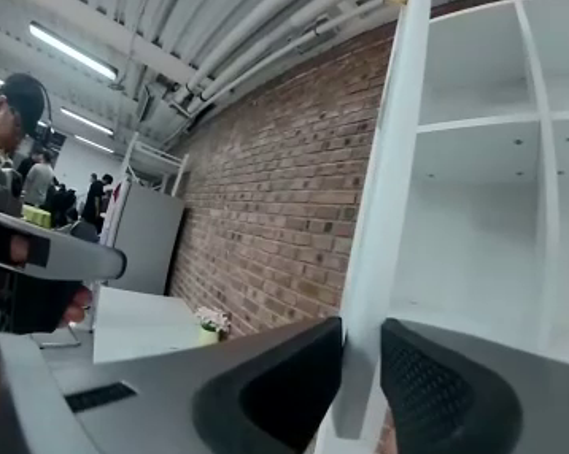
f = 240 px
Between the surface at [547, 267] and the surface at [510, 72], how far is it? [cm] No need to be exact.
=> 55 cm or so.
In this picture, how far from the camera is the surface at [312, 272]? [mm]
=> Roughly 876 mm from the viewpoint.
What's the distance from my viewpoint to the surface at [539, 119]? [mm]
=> The depth is 170 mm.
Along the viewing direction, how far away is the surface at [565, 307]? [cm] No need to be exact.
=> The depth is 24 cm.
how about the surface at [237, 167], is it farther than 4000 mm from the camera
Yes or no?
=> No
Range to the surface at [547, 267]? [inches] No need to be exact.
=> It's 6 in away.
